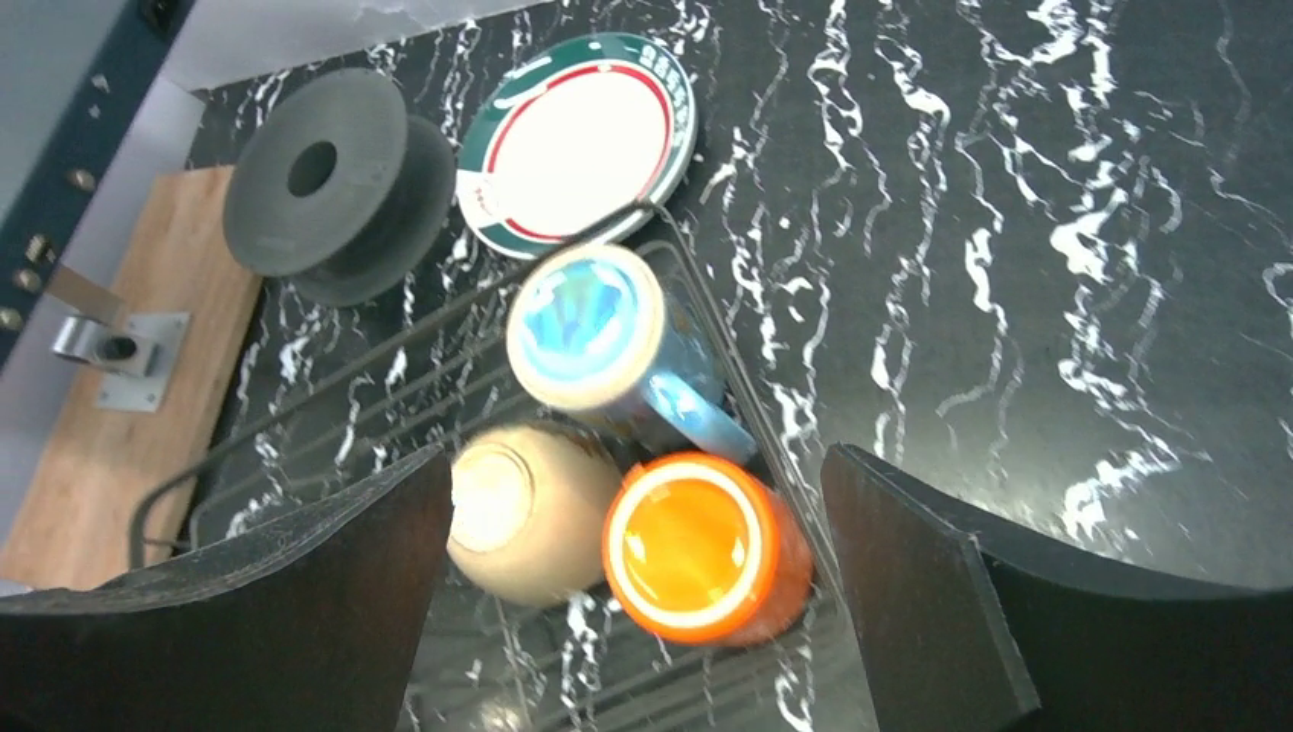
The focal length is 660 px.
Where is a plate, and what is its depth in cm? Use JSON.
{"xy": [581, 133], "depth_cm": 52.3}
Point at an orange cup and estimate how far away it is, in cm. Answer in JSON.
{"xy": [706, 555], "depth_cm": 28.8}
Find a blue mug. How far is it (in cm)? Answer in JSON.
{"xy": [612, 359], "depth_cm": 30.1}
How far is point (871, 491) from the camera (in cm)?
11.9
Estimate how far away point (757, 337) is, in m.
0.430
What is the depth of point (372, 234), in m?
0.587
